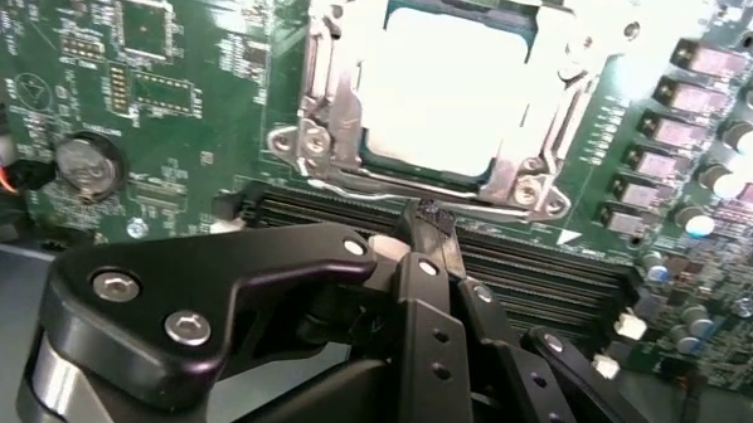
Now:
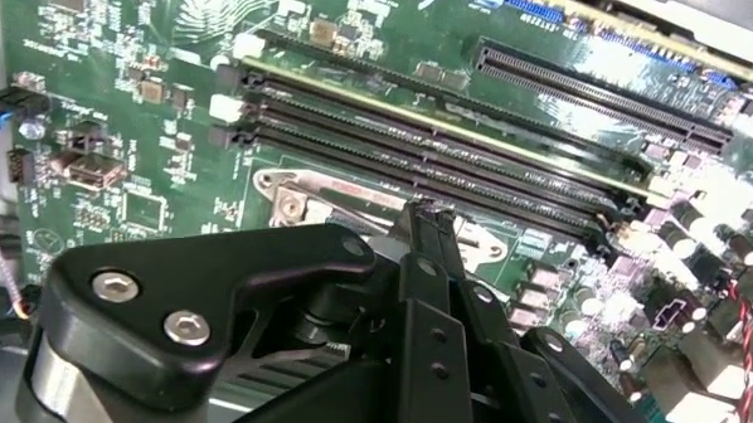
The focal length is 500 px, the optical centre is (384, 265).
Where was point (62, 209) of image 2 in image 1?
[43, 38]
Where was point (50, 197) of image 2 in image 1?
[27, 19]
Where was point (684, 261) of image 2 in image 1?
out of view
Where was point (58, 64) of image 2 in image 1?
out of view
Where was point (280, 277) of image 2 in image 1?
on the gripper
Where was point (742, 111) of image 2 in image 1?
out of view
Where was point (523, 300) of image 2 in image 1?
[673, 103]
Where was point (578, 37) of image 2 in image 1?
out of view
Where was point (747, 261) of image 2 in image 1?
out of view
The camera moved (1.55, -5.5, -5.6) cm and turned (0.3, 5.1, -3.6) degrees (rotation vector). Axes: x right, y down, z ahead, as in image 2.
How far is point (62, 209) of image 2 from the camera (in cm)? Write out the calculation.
Same point in image 1: (43, 38)
Lens distortion: small
Without the rotation = (43, 38) rotated by (-0.3, -5.1, 3.6) degrees = (-9, 2)
Shift in y = 2 - 209 = -207 px
Pixels from centre = 2 - 265 = -263 px
Depth = (focal length * move down - pixels from centre * move ahead) / shift = (500 * (-5.5) - (-263) * (-5.6)) / (-207) = (-2750 - 1472.8) / (-207) = -4222.8 / (-207) = 20.4 cm
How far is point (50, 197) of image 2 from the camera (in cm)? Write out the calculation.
Same point in image 1: (27, 19)
Lens distortion: small
Without the rotation = (27, 19) rotated by (-0.3, -5.1, 3.6) degrees = (-26, -20)
Shift in y = -20 - 197 = -217 px
Pixels from centre = -20 - 265 = -285 px
Depth = (focal length * move down - pixels from centre * move ahead) / shift = (500 * (-5.5) - (-285) * (-5.6)) / (-217) = (-2750 - 1596) / (-217) = -4346 / (-217) = 20.0 cm
